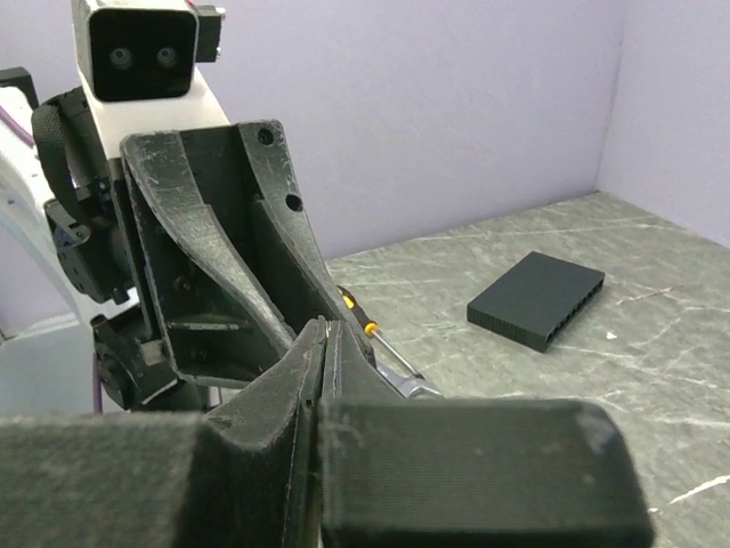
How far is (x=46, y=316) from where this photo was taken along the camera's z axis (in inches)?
27.17

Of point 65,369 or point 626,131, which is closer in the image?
point 65,369

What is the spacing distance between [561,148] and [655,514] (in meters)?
0.630

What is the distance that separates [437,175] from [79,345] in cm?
57.6

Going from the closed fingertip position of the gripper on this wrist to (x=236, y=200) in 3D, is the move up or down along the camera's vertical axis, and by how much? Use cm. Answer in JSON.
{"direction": "up", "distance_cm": 4.9}

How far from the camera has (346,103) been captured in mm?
691

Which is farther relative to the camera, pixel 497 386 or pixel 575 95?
pixel 575 95

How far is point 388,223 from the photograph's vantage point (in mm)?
806

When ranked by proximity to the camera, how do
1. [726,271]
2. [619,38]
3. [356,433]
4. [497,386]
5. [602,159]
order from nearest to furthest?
[356,433]
[497,386]
[726,271]
[619,38]
[602,159]

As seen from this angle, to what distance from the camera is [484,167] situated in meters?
0.821

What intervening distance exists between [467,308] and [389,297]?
115 millimetres

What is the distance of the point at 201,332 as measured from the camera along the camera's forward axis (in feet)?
0.661

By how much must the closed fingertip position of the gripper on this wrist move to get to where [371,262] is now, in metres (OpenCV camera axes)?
(0.019, -0.036, 0.608)

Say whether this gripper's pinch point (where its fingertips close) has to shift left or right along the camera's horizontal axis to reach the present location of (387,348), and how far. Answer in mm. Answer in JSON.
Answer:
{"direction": "right", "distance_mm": 35}

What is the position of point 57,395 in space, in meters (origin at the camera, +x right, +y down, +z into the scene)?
(-0.356, 0.141, 0.559)

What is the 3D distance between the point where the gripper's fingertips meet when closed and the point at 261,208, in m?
0.075

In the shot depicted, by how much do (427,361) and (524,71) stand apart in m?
0.489

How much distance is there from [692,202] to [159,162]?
79.5cm

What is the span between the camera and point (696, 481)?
406 mm

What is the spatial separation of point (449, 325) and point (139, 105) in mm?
468

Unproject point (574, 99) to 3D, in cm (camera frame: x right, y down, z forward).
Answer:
(34.4, -28.6, 81.9)

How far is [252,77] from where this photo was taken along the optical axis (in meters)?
0.632

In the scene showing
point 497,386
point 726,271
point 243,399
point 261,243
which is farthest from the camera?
point 726,271

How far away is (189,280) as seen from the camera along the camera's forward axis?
19.8 centimetres

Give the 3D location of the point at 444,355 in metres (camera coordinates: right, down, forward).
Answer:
(0.089, 0.092, 0.562)

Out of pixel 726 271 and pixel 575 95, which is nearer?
pixel 726 271

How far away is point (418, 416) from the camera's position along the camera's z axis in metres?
0.034
